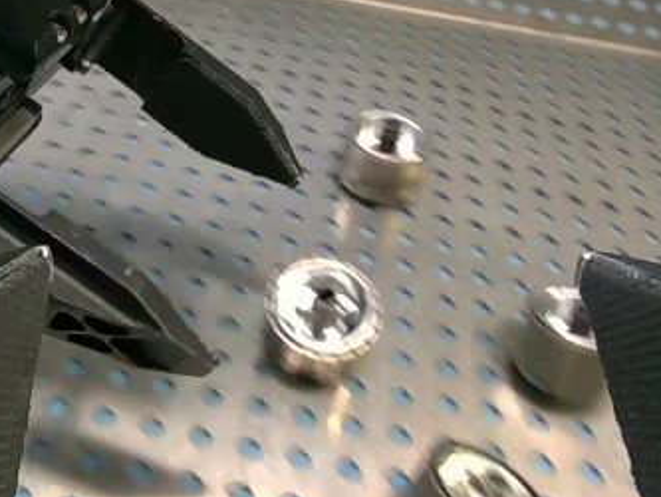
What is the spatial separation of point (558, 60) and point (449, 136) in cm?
11.8

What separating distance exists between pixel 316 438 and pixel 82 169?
0.15 metres

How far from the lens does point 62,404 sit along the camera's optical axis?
0.761ft

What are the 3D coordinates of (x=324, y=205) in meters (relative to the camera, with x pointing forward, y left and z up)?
(0.324, 0.004, 0.018)

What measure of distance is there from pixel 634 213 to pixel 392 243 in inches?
4.70

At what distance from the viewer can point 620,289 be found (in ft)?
0.33

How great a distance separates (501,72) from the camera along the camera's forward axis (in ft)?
1.42

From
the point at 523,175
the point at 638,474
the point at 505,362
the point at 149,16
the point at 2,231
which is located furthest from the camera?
the point at 523,175

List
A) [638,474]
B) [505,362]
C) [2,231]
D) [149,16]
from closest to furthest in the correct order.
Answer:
[638,474] → [2,231] → [149,16] → [505,362]

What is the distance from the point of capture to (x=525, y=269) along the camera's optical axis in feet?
1.05

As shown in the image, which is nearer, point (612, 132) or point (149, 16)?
point (149, 16)

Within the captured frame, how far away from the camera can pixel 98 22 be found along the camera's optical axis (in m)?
0.22

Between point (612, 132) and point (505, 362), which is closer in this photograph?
point (505, 362)

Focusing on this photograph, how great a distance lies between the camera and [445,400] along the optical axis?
0.875 ft

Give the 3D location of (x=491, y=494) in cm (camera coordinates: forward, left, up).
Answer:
(21.7, -4.1, -6.4)

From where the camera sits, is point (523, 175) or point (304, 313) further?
point (523, 175)

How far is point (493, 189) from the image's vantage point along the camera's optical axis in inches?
13.96

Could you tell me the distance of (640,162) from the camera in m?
0.40

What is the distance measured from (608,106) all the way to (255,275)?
0.781 ft

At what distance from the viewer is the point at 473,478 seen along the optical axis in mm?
220

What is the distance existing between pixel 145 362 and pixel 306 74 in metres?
0.22

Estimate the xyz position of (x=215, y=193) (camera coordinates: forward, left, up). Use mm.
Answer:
(316, 48, 22)

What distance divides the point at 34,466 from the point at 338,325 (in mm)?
104
